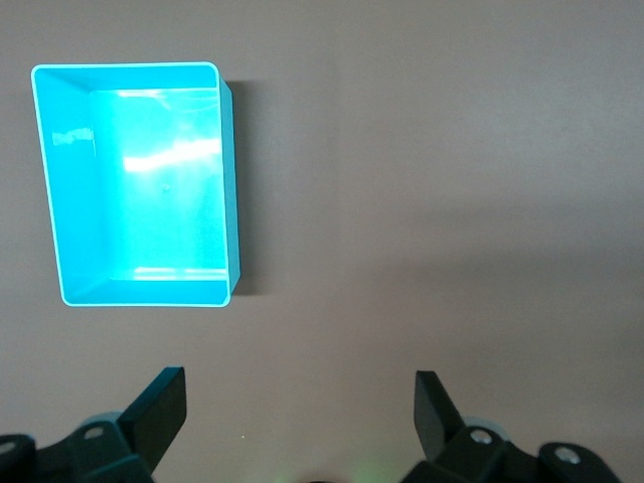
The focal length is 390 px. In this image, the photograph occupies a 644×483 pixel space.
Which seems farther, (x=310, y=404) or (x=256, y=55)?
(x=310, y=404)

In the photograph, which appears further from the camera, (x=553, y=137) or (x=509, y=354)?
(x=509, y=354)

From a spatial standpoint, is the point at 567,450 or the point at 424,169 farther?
the point at 424,169

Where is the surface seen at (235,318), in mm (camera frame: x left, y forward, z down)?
(149, 650, 121)

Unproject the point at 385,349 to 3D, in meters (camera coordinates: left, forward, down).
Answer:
(-0.102, 0.654, 0.174)

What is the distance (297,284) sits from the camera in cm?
63.6

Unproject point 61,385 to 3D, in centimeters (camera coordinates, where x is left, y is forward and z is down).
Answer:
(46.3, 67.9, 24.6)

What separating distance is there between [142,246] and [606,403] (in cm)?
82.5

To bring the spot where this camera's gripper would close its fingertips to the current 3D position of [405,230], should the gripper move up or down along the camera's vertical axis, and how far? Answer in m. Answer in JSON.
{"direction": "up", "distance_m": 0.086}

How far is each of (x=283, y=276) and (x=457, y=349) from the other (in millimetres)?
315

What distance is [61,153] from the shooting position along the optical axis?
546mm

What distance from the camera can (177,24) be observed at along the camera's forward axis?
1.858 ft

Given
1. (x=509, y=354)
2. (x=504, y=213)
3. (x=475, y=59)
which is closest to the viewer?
(x=475, y=59)

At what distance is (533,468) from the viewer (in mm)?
99

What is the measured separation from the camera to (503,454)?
10.0 cm

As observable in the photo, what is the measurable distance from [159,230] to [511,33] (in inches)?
24.03

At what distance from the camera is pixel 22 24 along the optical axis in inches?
22.47

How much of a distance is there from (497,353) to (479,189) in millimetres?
277

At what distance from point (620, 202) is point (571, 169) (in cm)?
9.6

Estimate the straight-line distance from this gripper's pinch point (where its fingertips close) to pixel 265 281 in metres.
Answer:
0.481

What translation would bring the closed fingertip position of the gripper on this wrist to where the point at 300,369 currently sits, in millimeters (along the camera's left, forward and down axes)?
(32, 500, 149)

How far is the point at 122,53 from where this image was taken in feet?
1.888

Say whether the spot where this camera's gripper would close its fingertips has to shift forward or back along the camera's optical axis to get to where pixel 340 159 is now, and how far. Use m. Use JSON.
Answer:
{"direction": "forward", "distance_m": 0.433}

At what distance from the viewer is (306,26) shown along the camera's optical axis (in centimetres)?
56.3

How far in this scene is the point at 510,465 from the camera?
0.328 feet

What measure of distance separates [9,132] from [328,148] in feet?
1.624

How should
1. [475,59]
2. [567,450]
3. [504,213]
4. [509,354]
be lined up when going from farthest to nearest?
[509,354] → [504,213] → [475,59] → [567,450]
